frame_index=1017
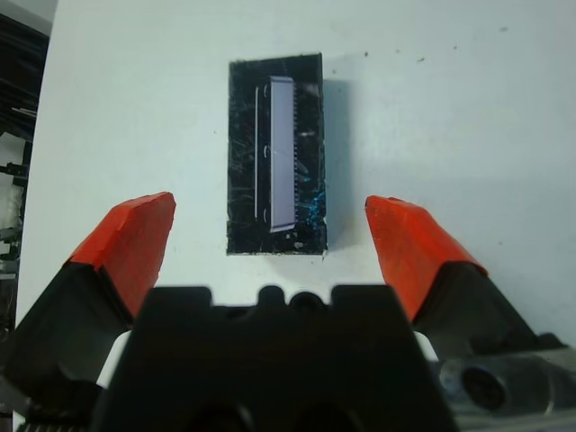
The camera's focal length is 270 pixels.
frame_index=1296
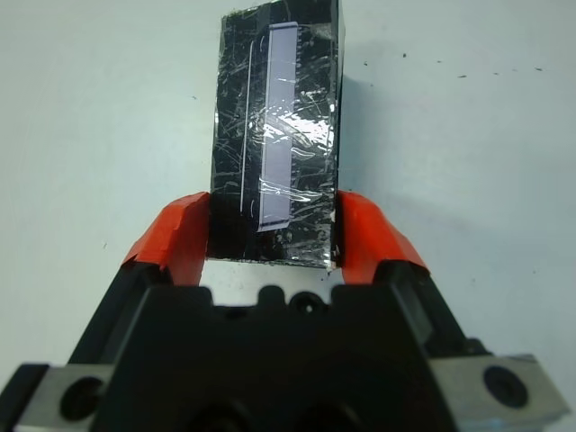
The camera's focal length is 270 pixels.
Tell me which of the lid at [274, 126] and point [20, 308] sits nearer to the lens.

The lid at [274, 126]

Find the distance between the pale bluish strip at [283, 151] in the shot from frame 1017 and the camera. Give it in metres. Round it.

0.16 m

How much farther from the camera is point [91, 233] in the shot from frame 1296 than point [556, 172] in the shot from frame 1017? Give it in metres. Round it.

0.04 m

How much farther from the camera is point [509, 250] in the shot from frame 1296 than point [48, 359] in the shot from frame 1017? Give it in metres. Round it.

0.05 m

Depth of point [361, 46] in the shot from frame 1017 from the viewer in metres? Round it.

0.17 m

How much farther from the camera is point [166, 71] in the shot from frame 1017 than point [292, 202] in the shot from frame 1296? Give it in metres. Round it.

0.17 m

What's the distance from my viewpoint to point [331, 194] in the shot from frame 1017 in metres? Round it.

0.17 m

